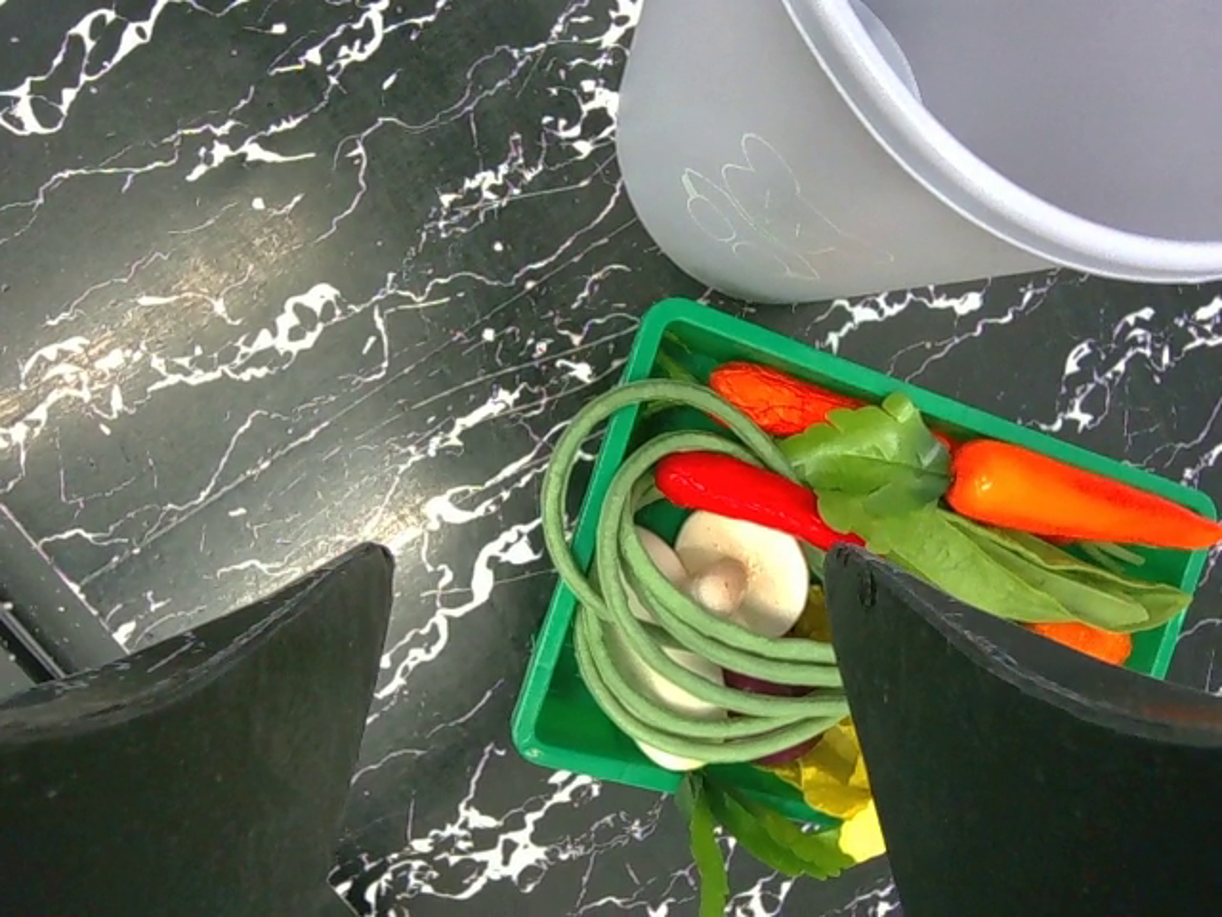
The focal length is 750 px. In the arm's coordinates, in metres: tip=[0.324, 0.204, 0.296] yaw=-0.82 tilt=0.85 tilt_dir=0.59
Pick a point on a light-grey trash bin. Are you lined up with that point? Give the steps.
Light-grey trash bin: pixel (791, 167)
Where the gripper would land if it went straight down: (522, 485)
Gap right in the image ≈ 0.071 m
Gap up in the image ≈ 0.109 m
Image right, in the arm's axes = (cos(yaw), sin(yaw)) = (cos(-0.82), sin(-0.82)) = (0.682, -0.731)
Image up, in the arm's axes = (-sin(yaw), cos(yaw)) = (0.731, 0.682)
Move = gap right · image right + gap up · image up = 0.071 · (0.682, -0.731) + 0.109 · (0.731, 0.682) = (0.128, 0.022) m
Goal = tip + move = (0.324, 0.204) + (0.128, 0.022) = (0.452, 0.226) m
Length of the move = √(0.128² + 0.022²) = 0.130 m
Lined up (within 0.02 m)? 0.130 ≥ 0.02, so no
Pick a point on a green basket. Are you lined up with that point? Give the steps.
Green basket: pixel (562, 730)
Where the gripper would land if it went straight down: (522, 485)
Gap right in the image ≈ 0.018 m
Gap up in the image ≈ -0.129 m
Image right, in the arm's axes = (cos(yaw), sin(yaw)) = (cos(-0.82), sin(-0.82)) = (0.682, -0.731)
Image up, in the arm's axes = (-sin(yaw), cos(yaw)) = (0.731, 0.682)
Move = gap right · image right + gap up · image up = 0.018 · (0.682, -0.731) + (-0.129) · (0.731, 0.682) = (-0.082, -0.101) m
Goal = tip + move = (0.324, 0.204) + (-0.082, -0.101) = (0.242, 0.103) m
Length of the move = √((-0.082)² + (-0.101)²) = 0.130 m
Lined up (within 0.02 m)? 0.130 ≥ 0.02, so no
